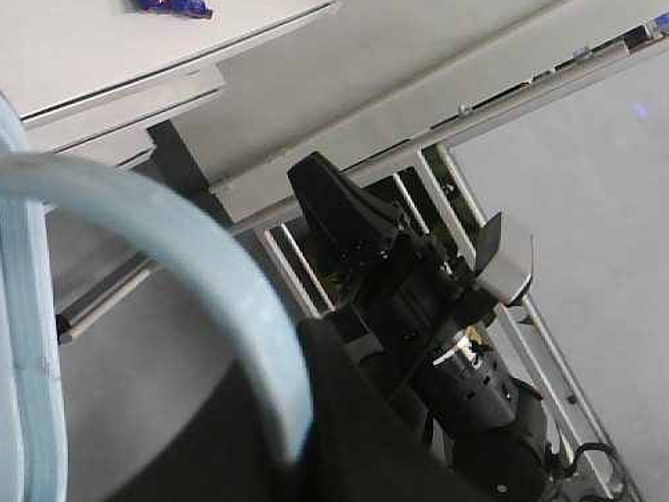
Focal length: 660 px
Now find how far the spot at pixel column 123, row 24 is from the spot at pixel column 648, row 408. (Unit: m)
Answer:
1.245 meters
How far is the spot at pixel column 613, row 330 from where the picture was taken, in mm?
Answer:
1323 millimeters
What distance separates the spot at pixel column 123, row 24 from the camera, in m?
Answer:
0.669 meters
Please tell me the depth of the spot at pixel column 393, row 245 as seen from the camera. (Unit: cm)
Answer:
40.8 centimeters
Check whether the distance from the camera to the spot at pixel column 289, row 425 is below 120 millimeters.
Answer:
Yes
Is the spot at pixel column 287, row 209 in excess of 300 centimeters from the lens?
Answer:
No
